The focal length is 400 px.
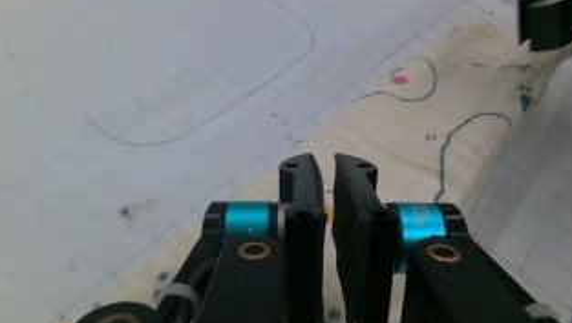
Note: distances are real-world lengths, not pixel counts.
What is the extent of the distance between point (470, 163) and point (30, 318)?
194 millimetres

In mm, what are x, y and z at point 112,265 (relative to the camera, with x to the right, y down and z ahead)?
(-63, 38, 142)

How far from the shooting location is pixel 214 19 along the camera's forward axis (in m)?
0.24

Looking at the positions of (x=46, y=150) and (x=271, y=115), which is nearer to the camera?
(x=46, y=150)

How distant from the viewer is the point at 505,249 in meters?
0.18

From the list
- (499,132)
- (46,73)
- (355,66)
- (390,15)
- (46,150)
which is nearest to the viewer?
(46,150)

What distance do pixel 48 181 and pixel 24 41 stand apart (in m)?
0.09

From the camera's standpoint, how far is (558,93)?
10.16 inches

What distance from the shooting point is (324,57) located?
0.779ft

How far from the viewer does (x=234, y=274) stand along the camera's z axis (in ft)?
0.20

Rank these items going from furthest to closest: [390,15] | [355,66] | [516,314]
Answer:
[390,15], [355,66], [516,314]

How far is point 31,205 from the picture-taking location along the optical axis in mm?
151

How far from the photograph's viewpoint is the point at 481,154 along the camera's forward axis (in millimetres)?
201

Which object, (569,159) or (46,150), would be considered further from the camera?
(569,159)

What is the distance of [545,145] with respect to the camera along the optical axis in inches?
8.84

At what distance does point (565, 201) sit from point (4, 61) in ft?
0.94

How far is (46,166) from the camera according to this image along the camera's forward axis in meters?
0.16

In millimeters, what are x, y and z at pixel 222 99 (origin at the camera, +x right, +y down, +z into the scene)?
(-32, -31, 202)

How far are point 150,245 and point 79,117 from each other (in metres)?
0.07

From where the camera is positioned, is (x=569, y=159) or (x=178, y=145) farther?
(x=569, y=159)

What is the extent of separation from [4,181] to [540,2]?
0.22m

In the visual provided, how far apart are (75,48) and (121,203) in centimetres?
10.0

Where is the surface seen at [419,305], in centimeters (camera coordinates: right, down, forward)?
(2.3, 2.5, 6.8)
